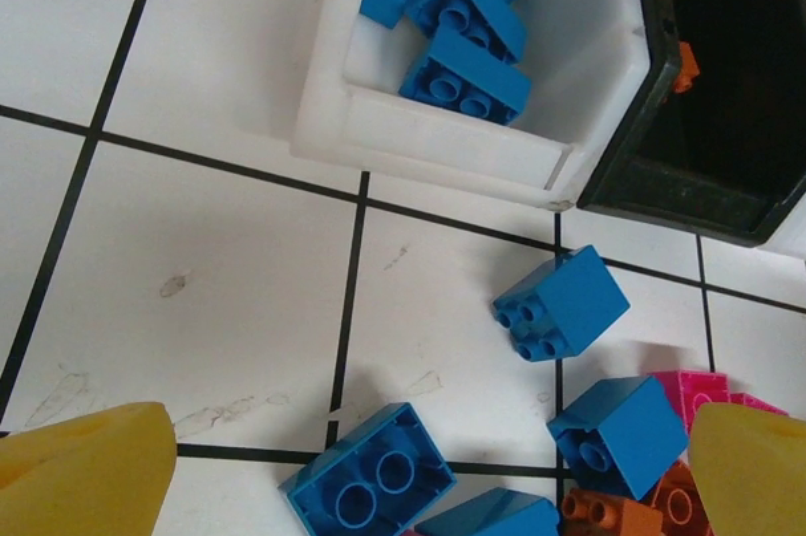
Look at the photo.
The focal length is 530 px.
Would the blue lego @ [620, 434] have to move rightward in the picture to reach its centre? Format: JSON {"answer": "no"}
Scanning upward from the bottom edge of the image, which of the blue brick @ [571, 300] or the blue lego @ [620, 434] do you hit first? Format: JSON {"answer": "the blue lego"}
